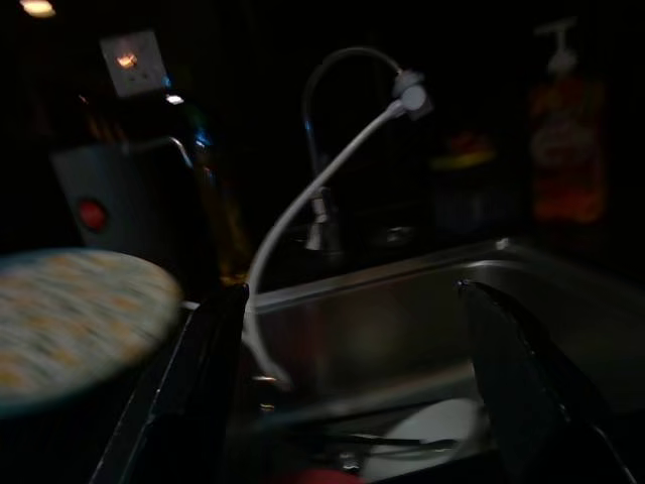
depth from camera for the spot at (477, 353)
about 100 millimeters
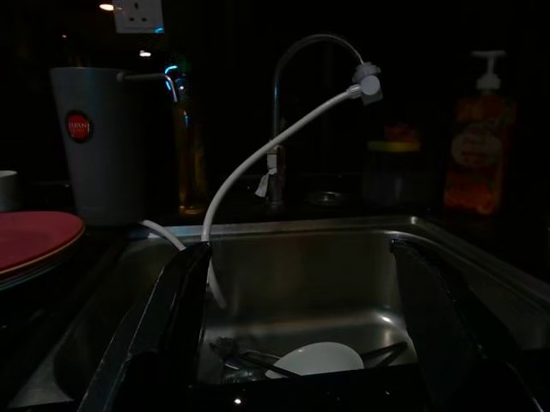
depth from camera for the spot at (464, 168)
about 624 millimeters
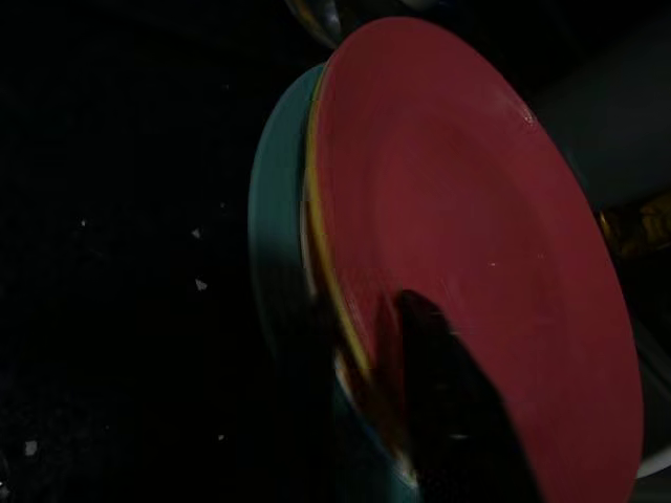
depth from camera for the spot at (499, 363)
about 163 millimeters
